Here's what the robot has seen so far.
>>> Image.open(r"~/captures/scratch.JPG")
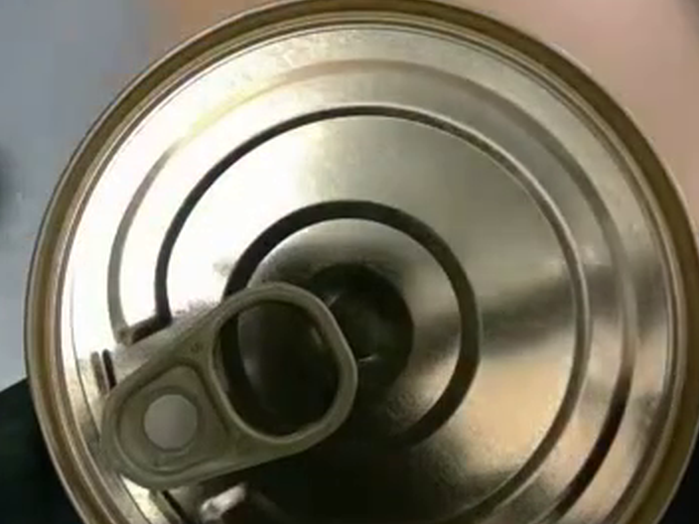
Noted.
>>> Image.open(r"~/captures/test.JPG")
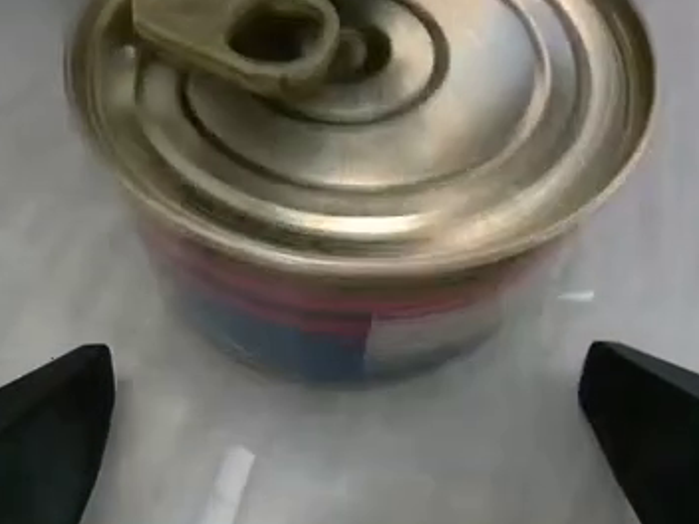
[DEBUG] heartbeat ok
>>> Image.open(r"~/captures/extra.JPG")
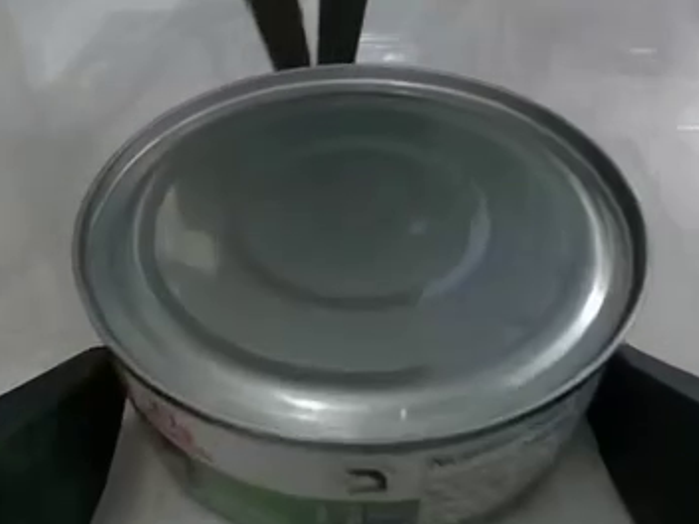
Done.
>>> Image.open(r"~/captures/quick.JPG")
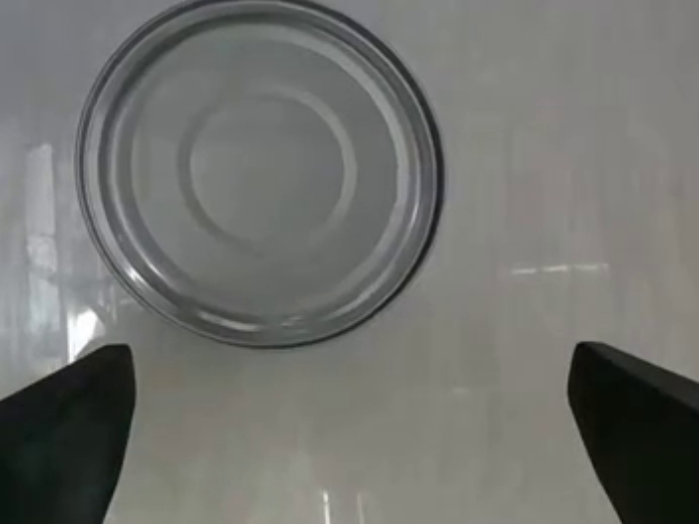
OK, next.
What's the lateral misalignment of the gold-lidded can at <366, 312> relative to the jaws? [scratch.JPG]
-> left: 0.1 in
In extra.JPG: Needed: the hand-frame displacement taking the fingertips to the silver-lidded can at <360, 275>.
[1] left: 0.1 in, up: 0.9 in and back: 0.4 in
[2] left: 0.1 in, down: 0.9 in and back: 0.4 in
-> 1
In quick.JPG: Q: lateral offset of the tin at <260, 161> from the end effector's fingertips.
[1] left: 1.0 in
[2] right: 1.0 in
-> 1
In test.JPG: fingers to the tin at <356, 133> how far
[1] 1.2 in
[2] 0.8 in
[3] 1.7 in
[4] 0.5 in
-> 3
